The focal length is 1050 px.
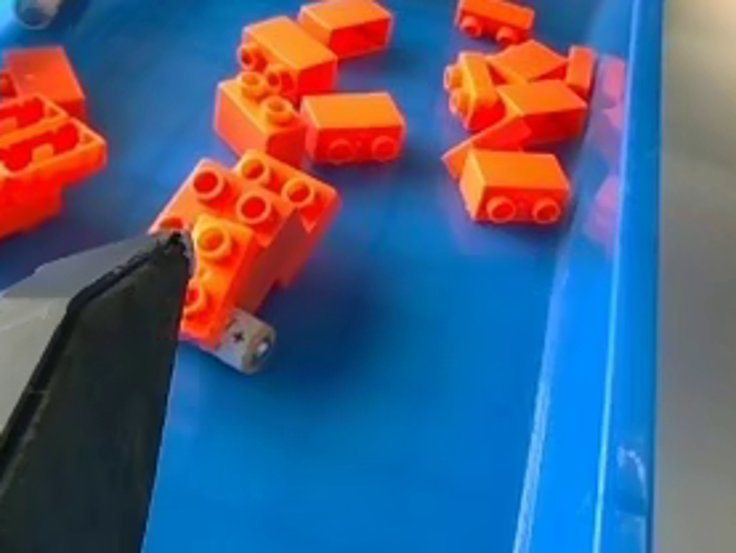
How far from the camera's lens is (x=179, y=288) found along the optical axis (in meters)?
0.103

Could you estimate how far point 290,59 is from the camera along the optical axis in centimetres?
36.0

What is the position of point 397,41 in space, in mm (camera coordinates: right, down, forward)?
(12, -94, 415)

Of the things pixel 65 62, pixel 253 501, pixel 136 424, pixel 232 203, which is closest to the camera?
pixel 136 424

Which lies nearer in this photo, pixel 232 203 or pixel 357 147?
pixel 232 203

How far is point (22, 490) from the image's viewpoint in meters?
0.069

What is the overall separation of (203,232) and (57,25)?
15.9 centimetres

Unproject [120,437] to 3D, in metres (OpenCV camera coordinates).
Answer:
(-0.020, 0.013, 0.086)

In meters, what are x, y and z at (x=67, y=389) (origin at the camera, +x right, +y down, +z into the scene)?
(-0.021, 0.008, 0.075)

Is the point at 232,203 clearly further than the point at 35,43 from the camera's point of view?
No

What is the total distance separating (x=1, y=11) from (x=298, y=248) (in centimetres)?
16.1

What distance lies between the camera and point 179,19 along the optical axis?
400 mm

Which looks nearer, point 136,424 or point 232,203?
point 136,424

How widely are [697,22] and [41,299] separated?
0.478 meters

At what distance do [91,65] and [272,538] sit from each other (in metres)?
0.198

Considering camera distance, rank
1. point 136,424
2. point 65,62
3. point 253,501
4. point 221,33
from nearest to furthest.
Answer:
point 136,424, point 253,501, point 65,62, point 221,33

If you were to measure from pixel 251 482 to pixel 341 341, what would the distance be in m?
0.052

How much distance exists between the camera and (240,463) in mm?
250

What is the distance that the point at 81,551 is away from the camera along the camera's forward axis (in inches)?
3.08

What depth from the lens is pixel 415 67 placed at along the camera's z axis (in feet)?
1.311

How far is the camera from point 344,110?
34.0cm

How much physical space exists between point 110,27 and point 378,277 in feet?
0.511

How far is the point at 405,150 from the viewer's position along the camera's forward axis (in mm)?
354
